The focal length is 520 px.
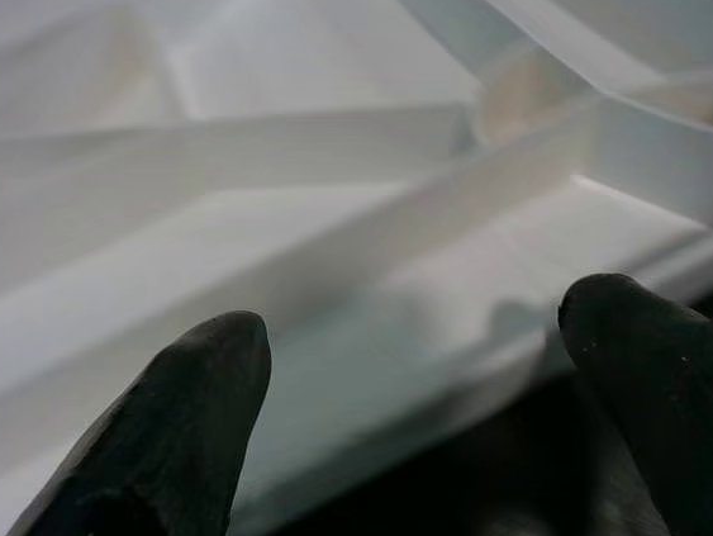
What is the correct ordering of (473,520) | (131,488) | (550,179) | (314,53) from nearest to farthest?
(131,488) < (473,520) < (550,179) < (314,53)

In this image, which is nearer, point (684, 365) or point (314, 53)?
point (684, 365)

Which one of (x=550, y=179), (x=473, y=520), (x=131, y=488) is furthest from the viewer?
(x=550, y=179)

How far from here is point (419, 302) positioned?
0.138m

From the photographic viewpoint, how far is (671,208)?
13.7cm

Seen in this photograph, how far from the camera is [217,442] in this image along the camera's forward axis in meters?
0.075

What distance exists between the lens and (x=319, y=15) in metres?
0.215

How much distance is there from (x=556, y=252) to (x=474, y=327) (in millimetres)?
33

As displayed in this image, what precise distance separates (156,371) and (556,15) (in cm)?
16.2

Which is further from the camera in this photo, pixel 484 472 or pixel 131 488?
pixel 484 472

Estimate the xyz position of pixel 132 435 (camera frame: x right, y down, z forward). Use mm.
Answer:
(-27, 20, 62)

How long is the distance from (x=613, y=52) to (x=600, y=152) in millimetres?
36

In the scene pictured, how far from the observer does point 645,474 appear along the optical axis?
0.077 metres

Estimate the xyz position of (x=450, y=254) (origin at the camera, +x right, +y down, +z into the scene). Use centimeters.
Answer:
(2.7, -0.4, 14.5)

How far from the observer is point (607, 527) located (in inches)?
4.32

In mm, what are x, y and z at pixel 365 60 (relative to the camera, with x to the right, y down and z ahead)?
(4, -79, 193)

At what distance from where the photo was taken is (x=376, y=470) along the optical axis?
0.390ft

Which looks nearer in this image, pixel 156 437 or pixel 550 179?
pixel 156 437

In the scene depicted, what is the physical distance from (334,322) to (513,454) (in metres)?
0.053

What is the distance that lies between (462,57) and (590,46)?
0.042m

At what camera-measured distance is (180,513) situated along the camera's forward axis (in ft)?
0.207

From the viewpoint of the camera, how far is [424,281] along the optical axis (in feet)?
0.464
